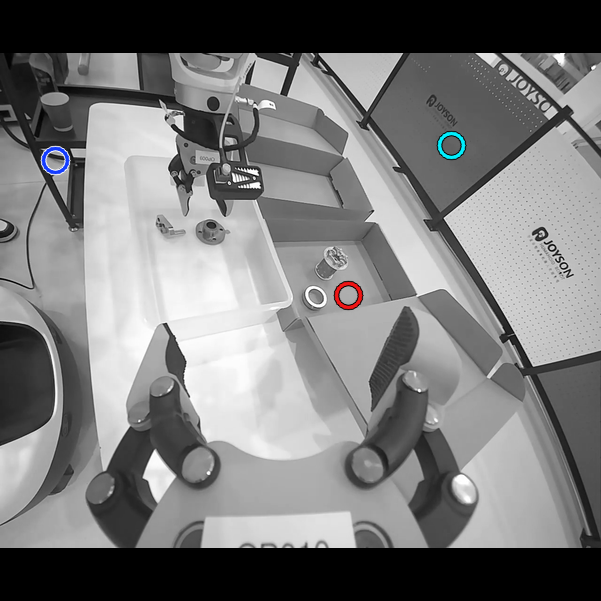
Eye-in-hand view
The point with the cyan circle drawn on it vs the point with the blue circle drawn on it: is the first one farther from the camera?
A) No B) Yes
B
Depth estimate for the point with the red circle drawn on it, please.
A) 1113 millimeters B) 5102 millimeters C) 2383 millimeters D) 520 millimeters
D
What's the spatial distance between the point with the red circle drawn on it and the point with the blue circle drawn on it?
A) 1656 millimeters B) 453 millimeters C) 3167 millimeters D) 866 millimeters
A
